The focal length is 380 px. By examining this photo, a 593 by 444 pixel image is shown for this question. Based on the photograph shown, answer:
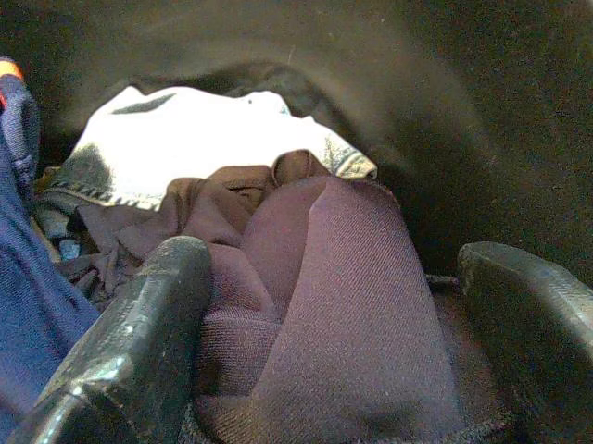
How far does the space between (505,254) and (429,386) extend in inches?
1.38

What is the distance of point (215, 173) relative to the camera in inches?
7.72

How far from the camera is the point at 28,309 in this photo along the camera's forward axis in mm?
100

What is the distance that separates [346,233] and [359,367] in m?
0.04

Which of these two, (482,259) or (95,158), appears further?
(95,158)

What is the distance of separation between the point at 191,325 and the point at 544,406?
0.07 metres

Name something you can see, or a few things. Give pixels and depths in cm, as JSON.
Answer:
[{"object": "maroon garment", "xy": [323, 278], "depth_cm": 8.7}]

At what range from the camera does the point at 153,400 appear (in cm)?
6.1

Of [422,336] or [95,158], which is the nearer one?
[422,336]

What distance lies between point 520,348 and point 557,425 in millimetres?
14

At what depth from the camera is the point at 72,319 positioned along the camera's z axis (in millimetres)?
102

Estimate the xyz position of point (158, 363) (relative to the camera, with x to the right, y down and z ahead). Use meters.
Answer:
(-0.024, 0.024, 0.064)

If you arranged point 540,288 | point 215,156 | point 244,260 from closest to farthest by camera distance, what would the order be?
point 540,288 < point 244,260 < point 215,156

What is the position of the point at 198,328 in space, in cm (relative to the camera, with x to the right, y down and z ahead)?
(-2.3, 2.4, 8.6)

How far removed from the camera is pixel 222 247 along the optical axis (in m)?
0.12

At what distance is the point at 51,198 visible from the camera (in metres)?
0.23

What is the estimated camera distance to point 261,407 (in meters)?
0.07

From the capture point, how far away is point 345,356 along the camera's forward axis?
7.2 centimetres
